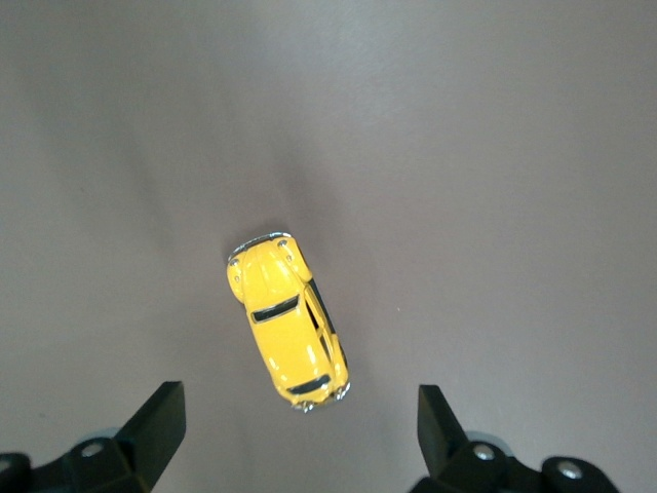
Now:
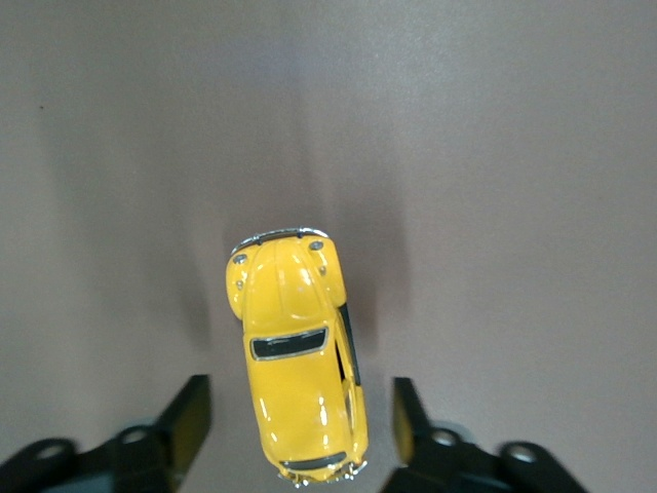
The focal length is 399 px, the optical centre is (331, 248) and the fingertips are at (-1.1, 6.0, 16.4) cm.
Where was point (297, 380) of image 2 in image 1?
[285, 331]
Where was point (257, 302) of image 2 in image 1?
[250, 288]
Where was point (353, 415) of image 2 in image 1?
[330, 351]
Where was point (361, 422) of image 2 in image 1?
[338, 356]
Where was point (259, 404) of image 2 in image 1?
[263, 351]
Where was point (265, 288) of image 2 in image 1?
[254, 278]
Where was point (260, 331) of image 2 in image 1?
[256, 306]
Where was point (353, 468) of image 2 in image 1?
[341, 391]
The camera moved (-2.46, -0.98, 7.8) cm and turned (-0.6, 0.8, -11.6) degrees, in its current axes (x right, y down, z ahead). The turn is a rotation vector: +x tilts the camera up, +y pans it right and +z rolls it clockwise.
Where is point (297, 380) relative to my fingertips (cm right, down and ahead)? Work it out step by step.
In image 1: (285, 331)
Lens distortion: small
Corrected for the turn = (285, 331) rotated by (0.6, -0.8, 11.6) degrees = (264, 315)
Disparity in y = 315 − 380 = -65 px
Pixels from centre = 315 − 248 = 67 px
Depth = (focal length × move down − pixels from centre × move ahead) ÷ disparity = (399 × (-0.98) − 67 × 7.8) ÷ (-65) = (-391.02 − 522.6) ÷ (-65) = -913.62 ÷ (-65) = 14.1 cm
Right of the camera = (x − centre x) × depth ÷ focal length = (297 − 331) × 14.1 ÷ 399 = -1.2 cm
Down from the camera = (y − centre y) × depth ÷ focal length = (380 − 248) × 14.1 ÷ 399 = 4.7 cm
From the fingertips = (right, down, depth) − fingertips = (-1.2, 4.7, 14.1) − (-1.1, 6.0, 16.4) = (-0.1, -1.3, -2.3) cm
Is that point where the fingertips would close? maybe
